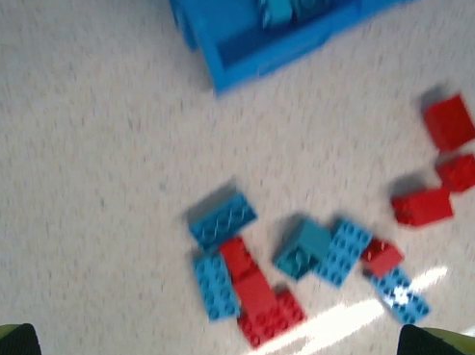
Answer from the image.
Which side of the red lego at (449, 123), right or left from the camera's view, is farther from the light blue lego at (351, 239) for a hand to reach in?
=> right
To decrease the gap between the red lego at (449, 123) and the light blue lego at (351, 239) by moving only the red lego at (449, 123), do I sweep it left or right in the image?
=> left
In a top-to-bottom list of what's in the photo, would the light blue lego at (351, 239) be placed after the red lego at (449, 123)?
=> yes
